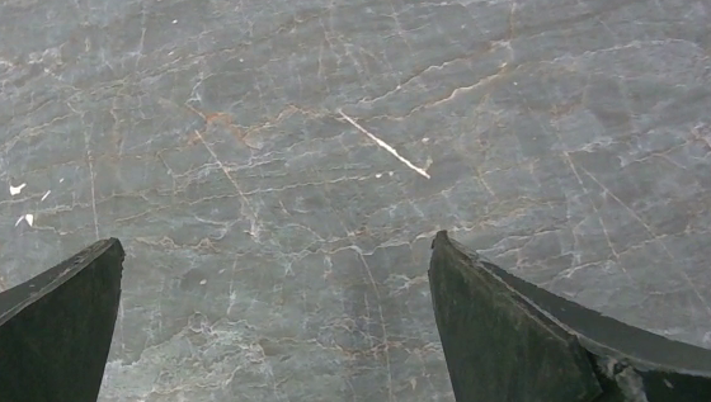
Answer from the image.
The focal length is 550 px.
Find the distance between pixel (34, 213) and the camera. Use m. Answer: Around 0.314 m.
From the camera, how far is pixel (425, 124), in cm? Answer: Looks like 32.7 cm.
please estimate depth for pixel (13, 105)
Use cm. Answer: I'd say 34.6 cm.
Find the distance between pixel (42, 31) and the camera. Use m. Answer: The camera is 0.370 m from pixel (42, 31).
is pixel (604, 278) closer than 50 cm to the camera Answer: Yes.
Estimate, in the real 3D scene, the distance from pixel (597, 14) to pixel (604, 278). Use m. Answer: About 0.165 m, straight-line.
